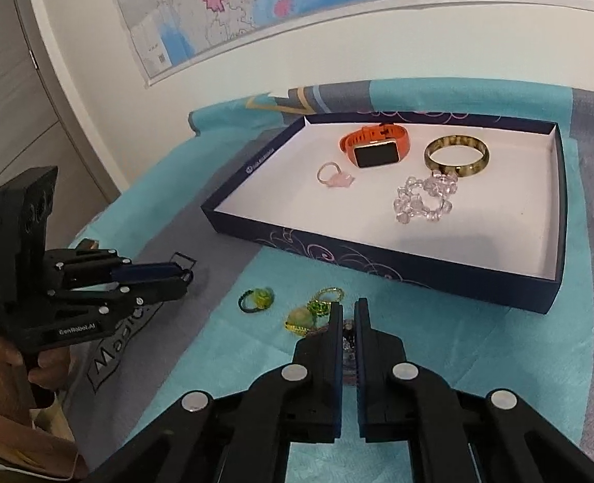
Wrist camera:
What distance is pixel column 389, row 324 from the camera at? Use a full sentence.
The z-distance from the camera to pixel column 389, row 324 is 177 mm.
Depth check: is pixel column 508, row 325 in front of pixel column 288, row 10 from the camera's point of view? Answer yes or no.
Yes
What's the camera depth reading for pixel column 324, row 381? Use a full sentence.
The distance from the camera to pixel column 324, row 381 is 79 mm.
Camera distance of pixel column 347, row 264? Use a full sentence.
In this image, the depth of pixel column 347, row 264 is roughly 215 mm.
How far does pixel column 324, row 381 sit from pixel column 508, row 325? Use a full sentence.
The Euclidean distance from pixel column 508, row 325 to pixel column 324, row 381 measures 127 mm.
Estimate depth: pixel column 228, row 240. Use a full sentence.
The camera is separated from pixel column 228, row 240 by 299 mm.
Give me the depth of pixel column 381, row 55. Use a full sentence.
The distance from the camera to pixel column 381, row 55 is 345 mm.
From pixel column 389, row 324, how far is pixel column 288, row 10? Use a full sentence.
The estimated distance from pixel column 288, row 10 to pixel column 389, row 324 is 429 mm.
